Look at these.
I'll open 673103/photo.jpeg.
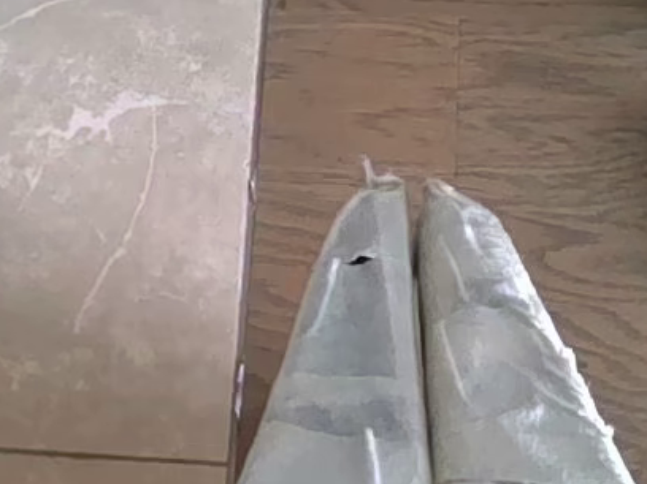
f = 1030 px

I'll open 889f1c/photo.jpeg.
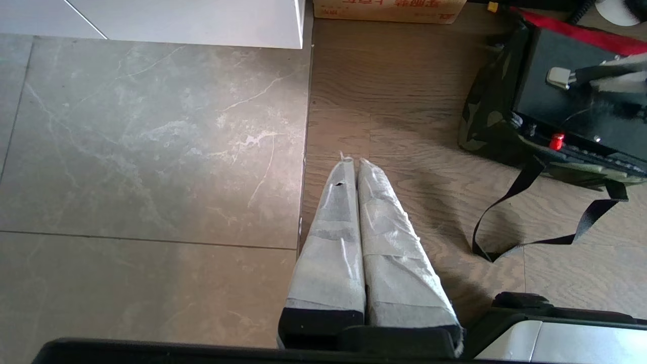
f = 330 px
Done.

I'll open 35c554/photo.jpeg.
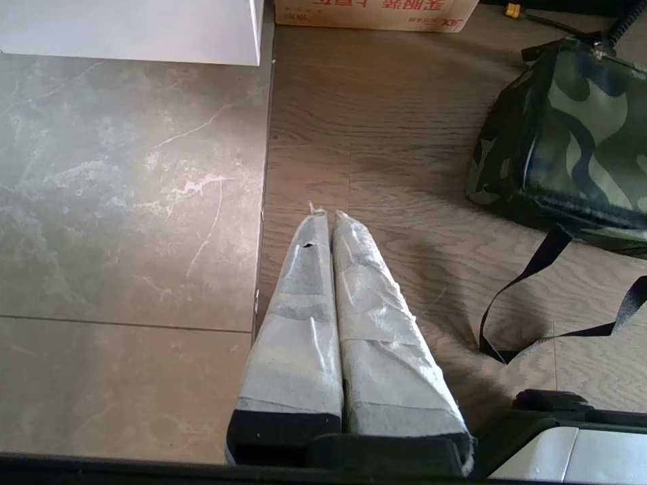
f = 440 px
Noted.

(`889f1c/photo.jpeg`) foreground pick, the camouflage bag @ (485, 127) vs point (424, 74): camouflage bag @ (485, 127)
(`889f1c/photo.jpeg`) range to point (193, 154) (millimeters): 666
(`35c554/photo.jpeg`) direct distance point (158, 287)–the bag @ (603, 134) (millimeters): 611
